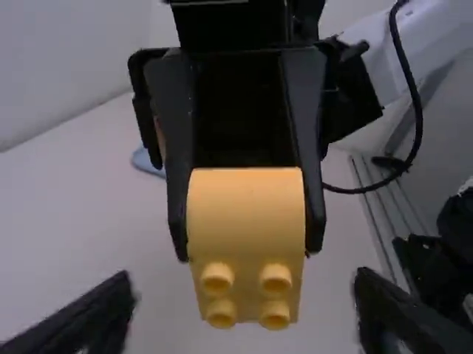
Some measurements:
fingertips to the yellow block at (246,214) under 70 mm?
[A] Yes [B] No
A
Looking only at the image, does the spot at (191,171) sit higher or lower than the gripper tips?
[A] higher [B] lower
A
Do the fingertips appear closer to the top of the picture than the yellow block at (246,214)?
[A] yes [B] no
B
